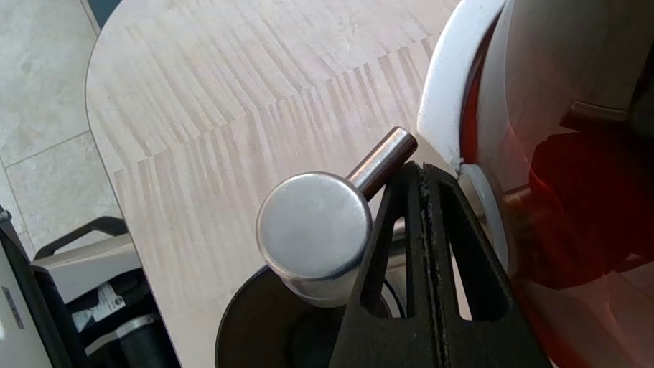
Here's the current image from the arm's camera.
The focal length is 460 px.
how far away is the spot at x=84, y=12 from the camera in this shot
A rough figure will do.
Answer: 143 centimeters.
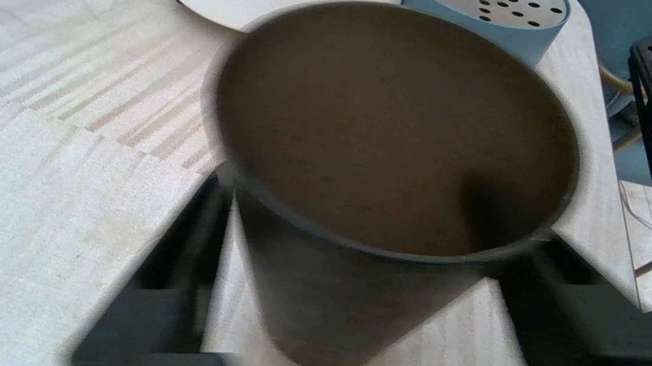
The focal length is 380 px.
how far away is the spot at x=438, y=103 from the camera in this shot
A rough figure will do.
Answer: 14 centimeters.
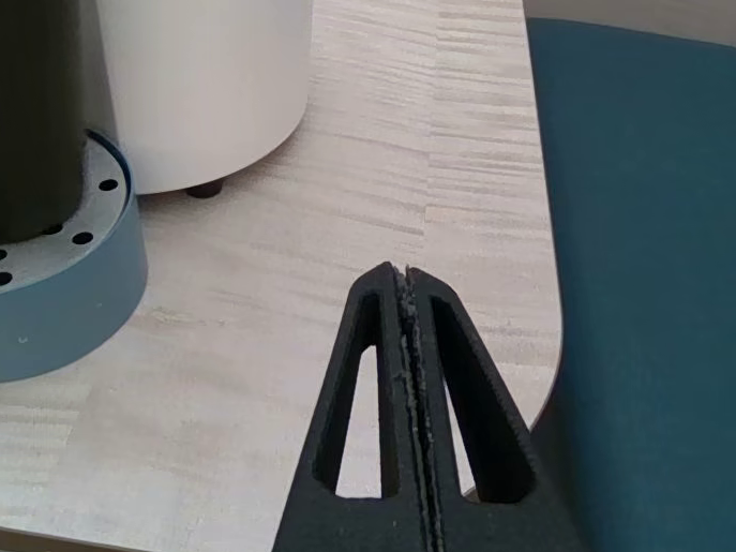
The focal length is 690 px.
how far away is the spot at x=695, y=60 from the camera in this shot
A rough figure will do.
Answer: 121 centimeters.
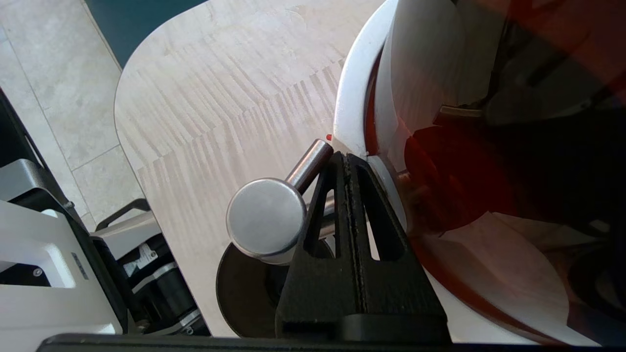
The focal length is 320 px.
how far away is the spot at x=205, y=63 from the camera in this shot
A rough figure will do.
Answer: 43 centimeters.
